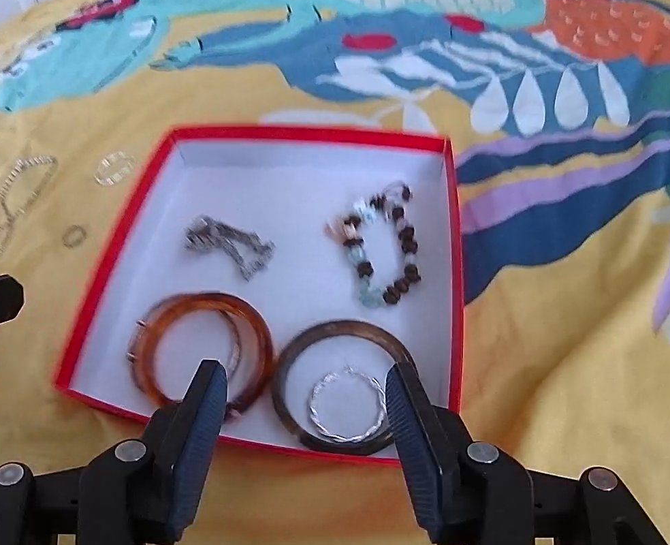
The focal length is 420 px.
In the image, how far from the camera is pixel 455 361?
19.1 cm

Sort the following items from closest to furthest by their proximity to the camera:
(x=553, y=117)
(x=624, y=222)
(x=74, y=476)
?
1. (x=74, y=476)
2. (x=624, y=222)
3. (x=553, y=117)

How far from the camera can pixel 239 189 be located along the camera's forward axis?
296mm

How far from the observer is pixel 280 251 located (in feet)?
0.87

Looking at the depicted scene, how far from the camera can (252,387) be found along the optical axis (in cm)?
21.2

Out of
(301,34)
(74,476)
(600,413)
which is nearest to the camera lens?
(74,476)

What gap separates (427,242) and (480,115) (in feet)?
0.51

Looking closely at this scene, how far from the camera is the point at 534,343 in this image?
21.5 centimetres

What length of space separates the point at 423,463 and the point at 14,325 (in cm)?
28.7

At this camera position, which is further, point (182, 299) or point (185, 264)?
point (185, 264)

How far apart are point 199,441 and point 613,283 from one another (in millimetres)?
255

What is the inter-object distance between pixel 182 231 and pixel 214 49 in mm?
284

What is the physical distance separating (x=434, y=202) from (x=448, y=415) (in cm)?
19.7

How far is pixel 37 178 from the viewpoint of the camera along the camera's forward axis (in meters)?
0.32

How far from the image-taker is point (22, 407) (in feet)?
0.64

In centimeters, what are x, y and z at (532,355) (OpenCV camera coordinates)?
(10.9, 4.6, 21.0)

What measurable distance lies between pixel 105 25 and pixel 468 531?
79.3cm

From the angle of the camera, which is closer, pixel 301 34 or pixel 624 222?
pixel 624 222

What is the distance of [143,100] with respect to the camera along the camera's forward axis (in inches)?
14.88

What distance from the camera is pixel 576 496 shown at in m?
0.07

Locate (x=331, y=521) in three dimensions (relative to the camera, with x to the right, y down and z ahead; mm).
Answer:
(0, 114, 169)

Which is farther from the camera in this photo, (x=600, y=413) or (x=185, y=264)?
(x=185, y=264)

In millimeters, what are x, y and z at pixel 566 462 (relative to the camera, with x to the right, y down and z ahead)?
(116, 94, 170)
